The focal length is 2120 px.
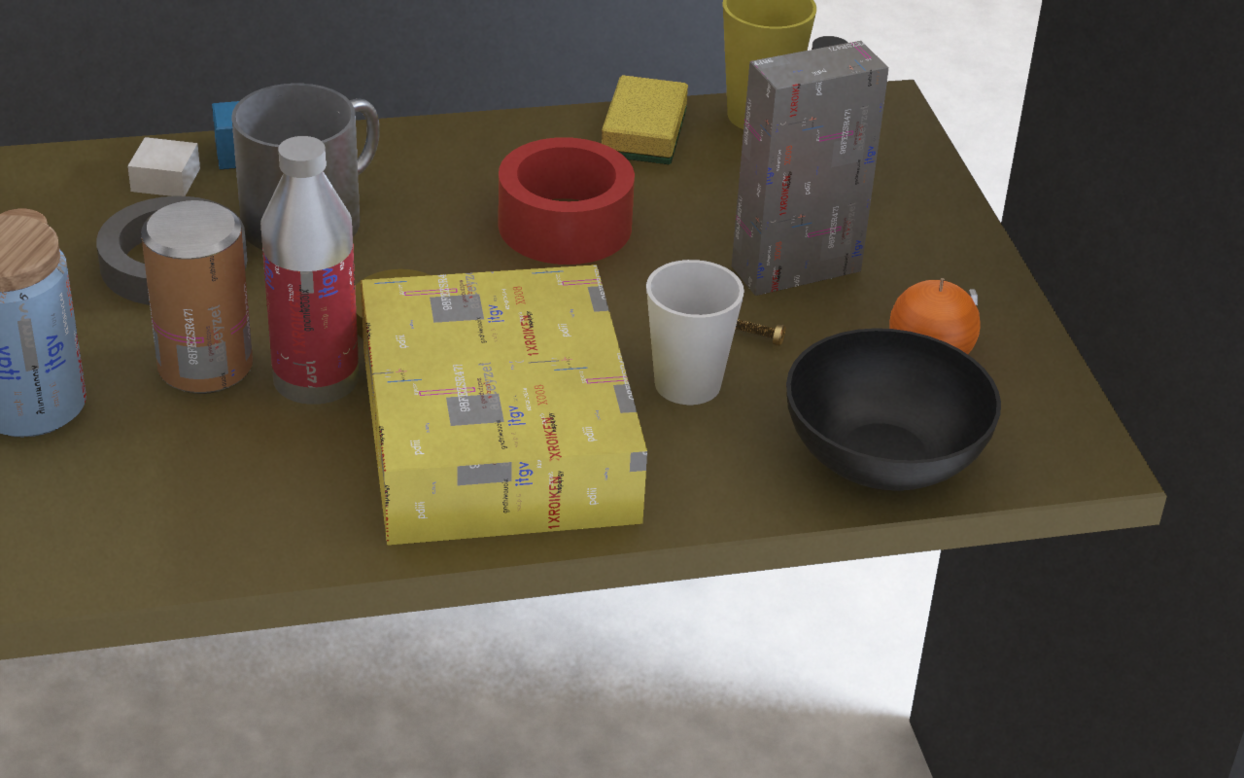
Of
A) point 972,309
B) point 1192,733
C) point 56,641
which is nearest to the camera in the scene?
point 56,641

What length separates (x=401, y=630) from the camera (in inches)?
98.07

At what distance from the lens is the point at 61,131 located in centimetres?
209.3

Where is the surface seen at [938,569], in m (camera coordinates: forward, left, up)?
(2.260, -0.337, -0.192)

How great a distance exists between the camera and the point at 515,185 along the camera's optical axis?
5.266 ft

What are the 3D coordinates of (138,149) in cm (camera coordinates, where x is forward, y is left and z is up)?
(166.7, 38.0, 18.8)

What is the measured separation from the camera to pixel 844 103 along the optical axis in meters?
1.51

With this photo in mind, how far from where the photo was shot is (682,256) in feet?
5.33

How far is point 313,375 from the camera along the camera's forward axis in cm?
145.2

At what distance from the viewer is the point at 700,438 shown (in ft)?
4.78

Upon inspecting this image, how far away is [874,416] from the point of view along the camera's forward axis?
147.5cm

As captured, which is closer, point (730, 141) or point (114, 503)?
point (114, 503)

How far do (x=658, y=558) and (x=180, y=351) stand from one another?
36.0 centimetres

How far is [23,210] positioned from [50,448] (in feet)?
0.64

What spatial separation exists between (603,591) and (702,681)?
183 millimetres

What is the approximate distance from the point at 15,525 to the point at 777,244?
0.58 meters

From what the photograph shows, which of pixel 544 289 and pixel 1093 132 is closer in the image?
pixel 544 289
